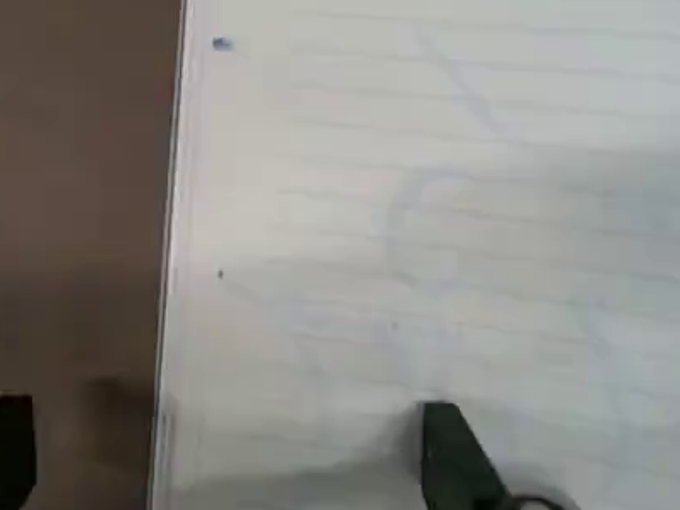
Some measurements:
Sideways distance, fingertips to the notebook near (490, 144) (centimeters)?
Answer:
right: 5.7
